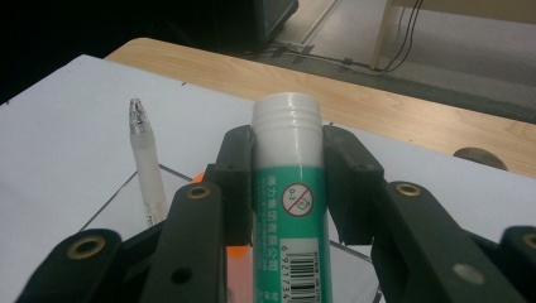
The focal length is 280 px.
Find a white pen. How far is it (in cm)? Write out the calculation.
Position in the image: (147, 171)
Opposite edges: (135, 164), (157, 159)
Apparent size = √((157 - 135)² + (164 - 159)²) = 23 px
Physical size ≈ 1.1 cm
Distance = focal length · physical size / apparent size = 280 · 1.1 / 23 = 13.4 cm
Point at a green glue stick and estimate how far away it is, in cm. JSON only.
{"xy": [287, 208], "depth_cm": 8.8}
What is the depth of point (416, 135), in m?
0.307
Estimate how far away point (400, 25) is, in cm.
160.8
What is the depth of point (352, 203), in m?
0.077
